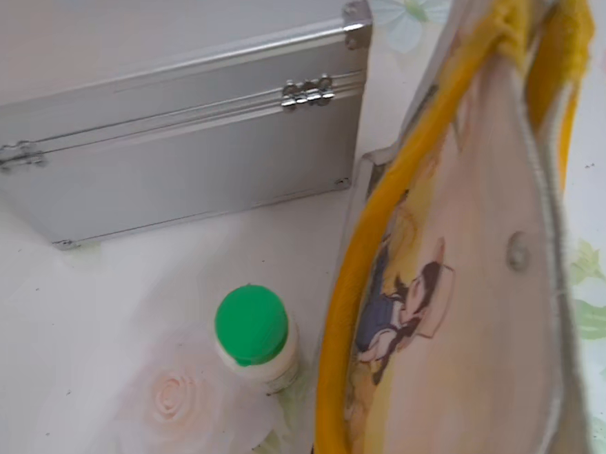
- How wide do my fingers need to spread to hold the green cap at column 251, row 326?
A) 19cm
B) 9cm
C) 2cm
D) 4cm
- D
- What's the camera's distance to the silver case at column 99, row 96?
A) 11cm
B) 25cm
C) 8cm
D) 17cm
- B
